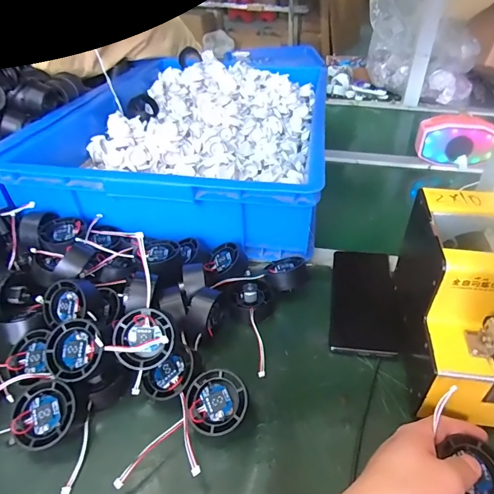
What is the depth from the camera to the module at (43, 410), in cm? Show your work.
Edge pixels: (42, 381), (42, 450)
True size across the line of sight ≈ 5.9 cm
Size in the image = 450 − 381 = 69 px
Focal length ≈ 370 px
Depth = focal length × true size ÷ size in the image = 370 × 5.9 ÷ 69 = 31.6 cm
